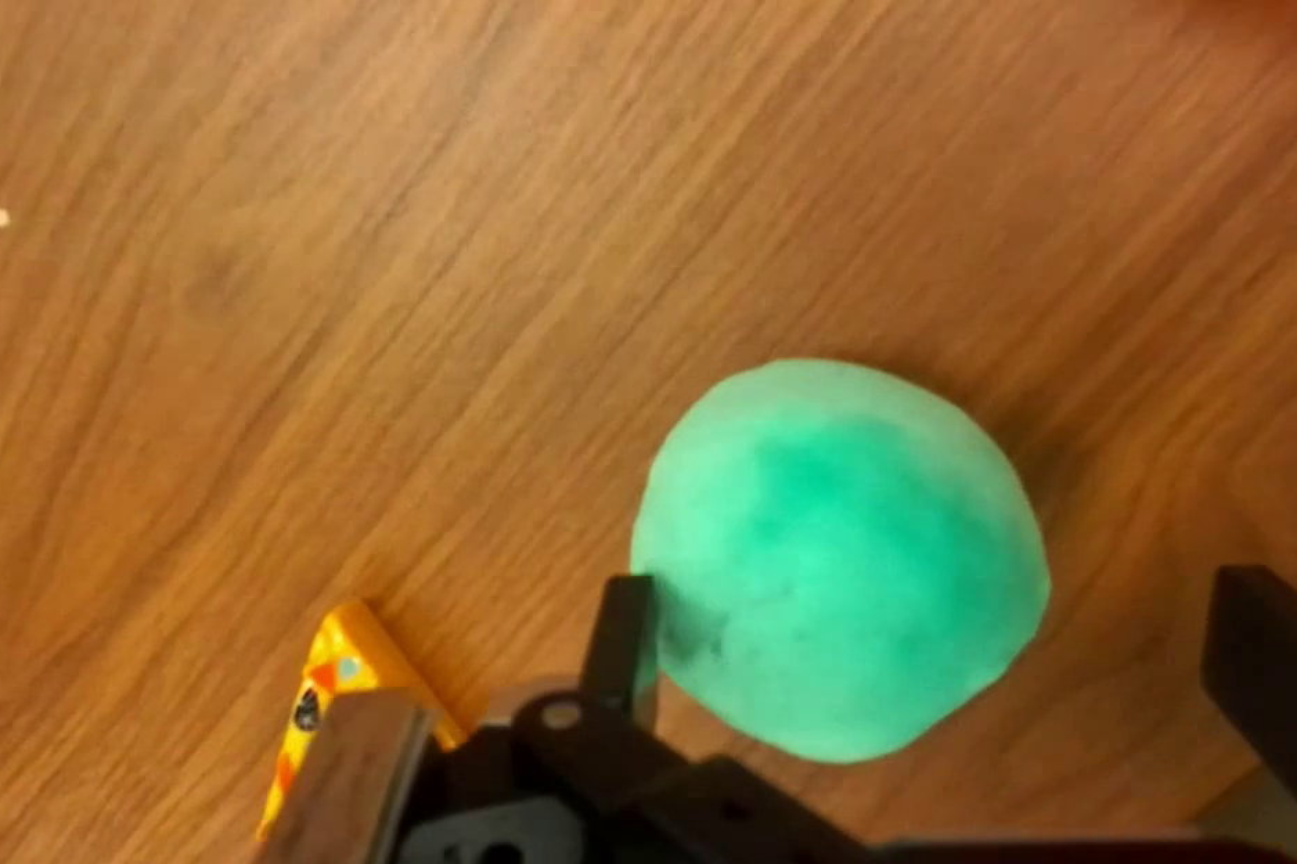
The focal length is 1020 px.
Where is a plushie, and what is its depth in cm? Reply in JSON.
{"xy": [839, 554], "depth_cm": 15.4}
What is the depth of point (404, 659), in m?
0.23
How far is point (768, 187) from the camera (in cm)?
19.3
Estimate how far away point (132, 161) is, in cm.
21.0
